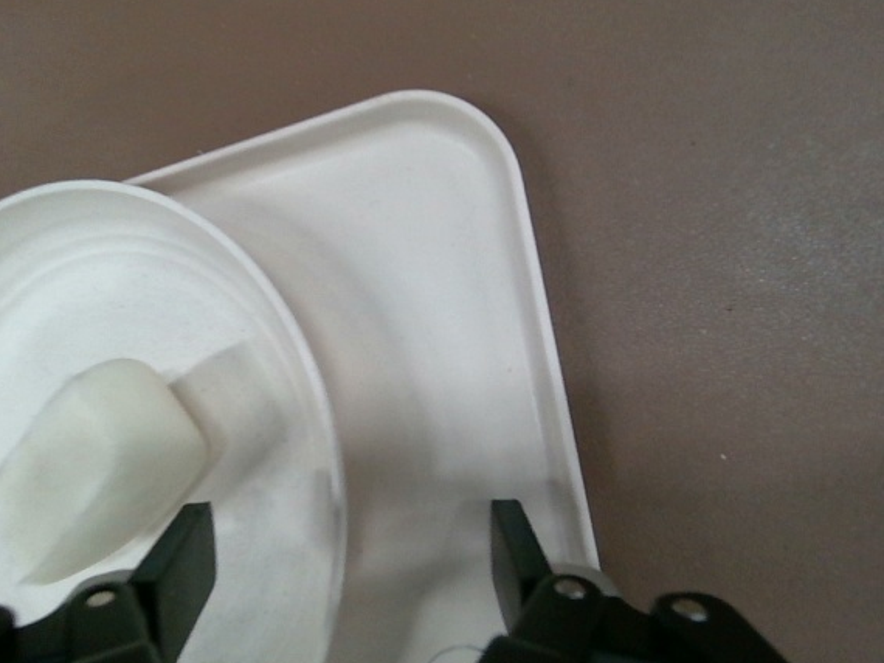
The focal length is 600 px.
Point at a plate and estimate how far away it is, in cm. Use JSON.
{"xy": [69, 277], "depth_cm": 20.4}
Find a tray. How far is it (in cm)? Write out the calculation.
Pixel: (379, 208)
Edge pixels: (304, 123), (499, 611)
Apparent size = √((499 − 304)² + (611 − 123)²) = 526 px
True size ≈ 14.9 cm
Depth = focal length × true size ÷ apparent size = 600 × 14.9 ÷ 526 = 17.0 cm
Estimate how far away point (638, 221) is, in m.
0.16
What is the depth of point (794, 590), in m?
0.14
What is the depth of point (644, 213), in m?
0.16
